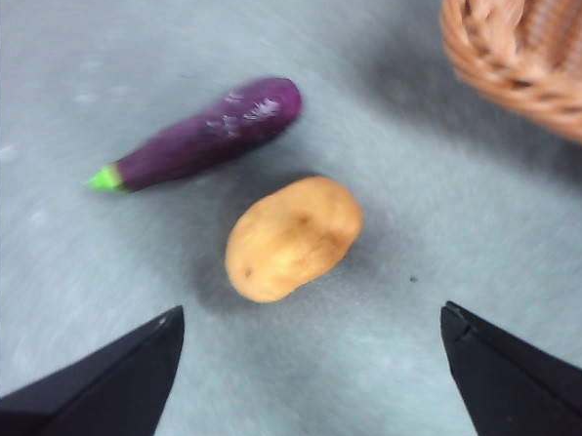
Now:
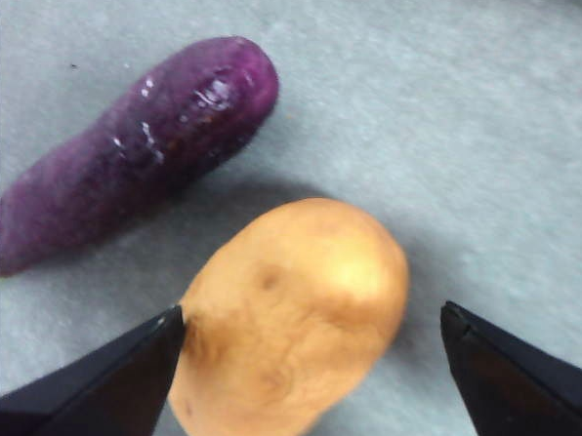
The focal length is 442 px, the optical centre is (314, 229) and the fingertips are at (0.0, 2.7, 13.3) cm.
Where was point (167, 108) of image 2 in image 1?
[240, 109]
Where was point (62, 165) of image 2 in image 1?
[177, 131]
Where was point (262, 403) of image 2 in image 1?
[292, 274]
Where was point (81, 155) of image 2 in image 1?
[189, 127]
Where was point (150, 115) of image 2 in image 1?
[229, 111]
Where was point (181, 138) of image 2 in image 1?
[244, 126]
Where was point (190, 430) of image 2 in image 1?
[241, 284]
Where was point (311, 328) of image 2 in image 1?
[323, 243]
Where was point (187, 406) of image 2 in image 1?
[247, 271]
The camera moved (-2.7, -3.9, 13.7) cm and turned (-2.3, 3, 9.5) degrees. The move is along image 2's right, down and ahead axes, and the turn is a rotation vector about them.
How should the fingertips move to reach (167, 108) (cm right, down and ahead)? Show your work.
In image 1: (240, 109)
Lens distortion: small
With the camera's turn undone = (240, 109) rotated by (2.3, -3, -9.5) degrees = (194, 105)
Disparity in x = 194 − 167 = 27 px
Pixels from centre = 194 − 314 = -120 px
Depth = (focal length × move right − pixels from centre × move ahead) ÷ disparity = (442 × (-2.7) − (-120) × 13.7) ÷ 27 = (-1193.4 − (-1644)) ÷ 27 = 450.6 ÷ 27 = 16.7 cm
Right of the camera = (x − centre x) × depth ÷ focal length = (167 − 314) × 16.7 ÷ 442 = -5.6 cm
Down from the camera = (y − centre y) × depth ÷ focal length = (108 − 229) × 16.7 ÷ 442 = -4.6 cm
From the fingertips = (right, down, depth) − fingertips = (-5.6, -4.6, 16.7) − (0.0, 2.7, 13.3) = (-5.6, -7.3, 3.4) cm
Is that point where the fingertips would close? no
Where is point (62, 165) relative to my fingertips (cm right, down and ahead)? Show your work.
In image 1: (177, 131)
Lens distortion: small
With the camera's turn undone = (177, 131) rotated by (2.3, -3, -9.5) degrees = (134, 137)
Disparity in x = 134 − 62 = 72 px
Pixels from centre = 134 − 314 = -180 px
Depth = (focal length × move right − pixels from centre × move ahead) ÷ disparity = (442 × (-2.7) − (-180) × 13.7) ÷ 72 = (-1193.4 − (-2466)) ÷ 72 = 1272.6 ÷ 72 = 17.7 cm
Right of the camera = (x − centre x) × depth ÷ focal length = (62 − 314) × 17.7 ÷ 442 = -10.1 cm
Down from the camera = (y − centre y) × depth ÷ focal length = (165 − 229) × 17.7 ÷ 442 = -2.6 cm
From the fingertips = (right, down, depth) − fingertips = (-10.1, -2.6, 17.7) − (0.0, 2.7, 13.3) = (-10.1, -5.3, 4.4) cm
Is that point where the fingertips would close? no
